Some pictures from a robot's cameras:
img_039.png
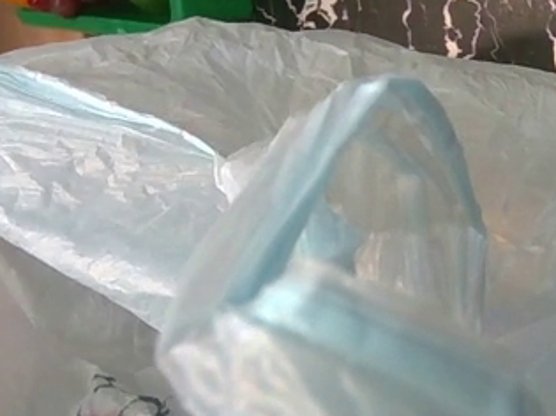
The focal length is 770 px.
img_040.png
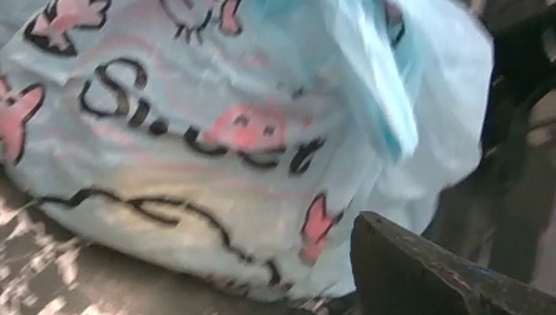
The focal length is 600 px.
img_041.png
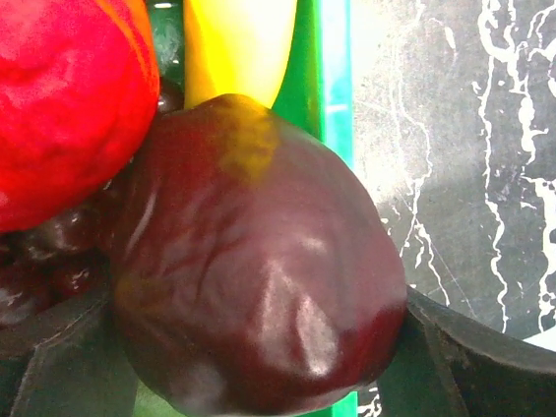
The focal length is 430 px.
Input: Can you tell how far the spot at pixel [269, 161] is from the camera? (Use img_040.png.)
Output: 27.0 cm.
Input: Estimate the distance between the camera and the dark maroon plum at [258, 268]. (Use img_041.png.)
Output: 8.6 cm.
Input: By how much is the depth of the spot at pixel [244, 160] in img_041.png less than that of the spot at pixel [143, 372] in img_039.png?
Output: 24.1 cm.
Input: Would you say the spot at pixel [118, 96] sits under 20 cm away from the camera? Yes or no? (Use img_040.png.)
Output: No.
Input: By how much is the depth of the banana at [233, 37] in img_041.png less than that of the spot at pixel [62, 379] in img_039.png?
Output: 22.8 cm.
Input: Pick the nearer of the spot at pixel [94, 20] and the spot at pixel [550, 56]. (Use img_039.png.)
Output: The spot at pixel [550, 56].
